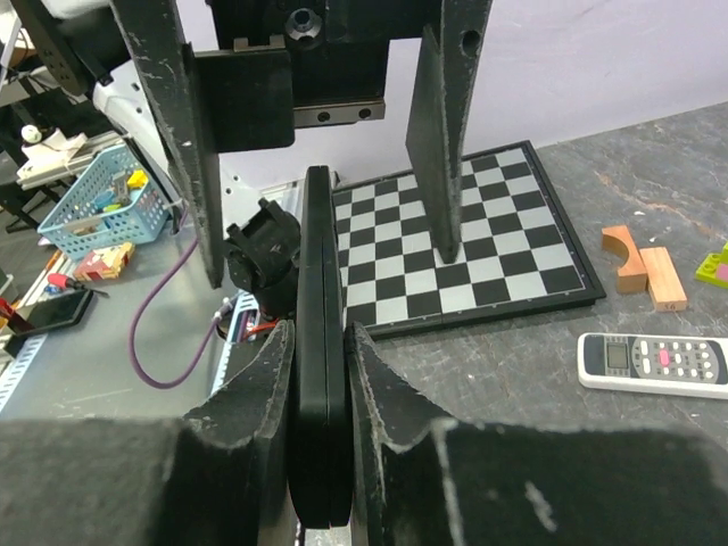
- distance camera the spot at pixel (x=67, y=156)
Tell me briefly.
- Maybe 123.2 cm.
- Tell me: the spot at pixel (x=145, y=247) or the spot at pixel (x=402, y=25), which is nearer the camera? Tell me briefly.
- It looks like the spot at pixel (x=402, y=25) is nearer.
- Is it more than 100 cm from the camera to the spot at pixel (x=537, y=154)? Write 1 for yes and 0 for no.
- 0
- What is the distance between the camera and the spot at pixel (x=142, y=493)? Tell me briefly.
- 3.1 cm, roughly.
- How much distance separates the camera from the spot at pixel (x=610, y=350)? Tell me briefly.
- The camera is 45.1 cm from the spot at pixel (x=610, y=350).
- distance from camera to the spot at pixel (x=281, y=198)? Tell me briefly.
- About 83.2 cm.
